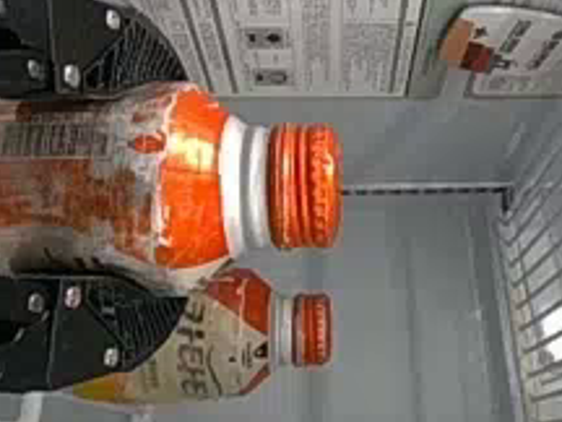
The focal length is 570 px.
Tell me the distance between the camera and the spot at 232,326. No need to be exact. About 0.28 meters.
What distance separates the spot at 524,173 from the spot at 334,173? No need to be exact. About 0.31 meters.
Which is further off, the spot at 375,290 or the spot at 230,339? The spot at 375,290.
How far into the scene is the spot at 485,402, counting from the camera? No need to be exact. About 0.42 meters.
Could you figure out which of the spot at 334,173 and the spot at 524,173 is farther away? The spot at 524,173.
